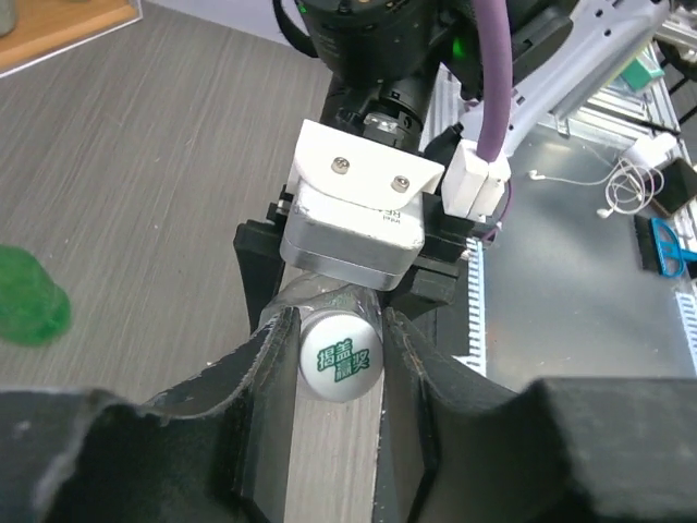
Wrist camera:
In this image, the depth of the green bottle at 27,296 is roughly 33.8 centimetres.
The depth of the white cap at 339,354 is 14.0 centimetres.
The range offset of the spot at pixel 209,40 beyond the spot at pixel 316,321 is 50.1 centimetres.
